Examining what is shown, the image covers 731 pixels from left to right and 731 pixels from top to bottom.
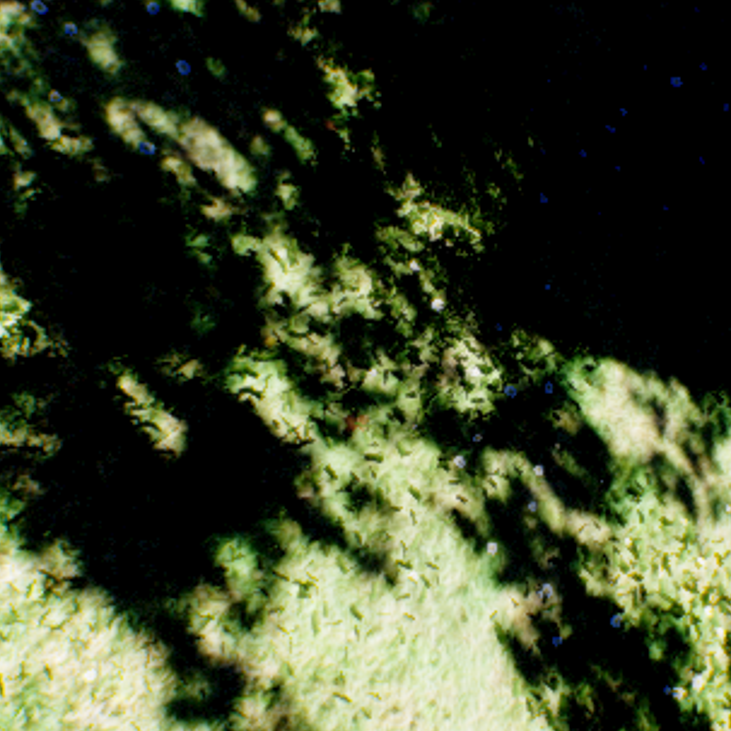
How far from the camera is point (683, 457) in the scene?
5097 mm

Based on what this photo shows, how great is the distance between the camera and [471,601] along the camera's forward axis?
4272mm

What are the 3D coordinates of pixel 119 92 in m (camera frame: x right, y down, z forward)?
(-1.32, -1.51, 4.59)

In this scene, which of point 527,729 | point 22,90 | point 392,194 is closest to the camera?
point 527,729

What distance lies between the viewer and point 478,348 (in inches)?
190

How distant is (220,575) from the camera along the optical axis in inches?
154

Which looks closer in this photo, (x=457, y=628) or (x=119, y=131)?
(x=457, y=628)

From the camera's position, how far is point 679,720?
175 inches

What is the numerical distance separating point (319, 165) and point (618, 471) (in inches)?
107

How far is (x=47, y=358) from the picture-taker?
394 centimetres

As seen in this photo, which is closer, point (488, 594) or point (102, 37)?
point (488, 594)

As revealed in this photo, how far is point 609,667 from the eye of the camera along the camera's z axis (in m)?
4.41

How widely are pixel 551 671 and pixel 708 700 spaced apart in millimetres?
1132

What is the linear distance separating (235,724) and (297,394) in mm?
1660

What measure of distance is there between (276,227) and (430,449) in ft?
5.14

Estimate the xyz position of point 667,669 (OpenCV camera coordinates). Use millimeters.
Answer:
(1851, 1861, 4448)

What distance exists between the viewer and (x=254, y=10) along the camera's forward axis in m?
5.08

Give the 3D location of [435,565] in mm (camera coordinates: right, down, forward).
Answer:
(411, 1109, 4226)

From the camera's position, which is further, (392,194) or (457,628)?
(392,194)

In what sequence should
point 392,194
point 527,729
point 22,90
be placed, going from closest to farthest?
point 527,729
point 22,90
point 392,194

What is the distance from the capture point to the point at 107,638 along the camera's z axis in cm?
368

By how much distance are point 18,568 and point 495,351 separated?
2781mm

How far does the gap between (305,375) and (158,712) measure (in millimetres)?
1789
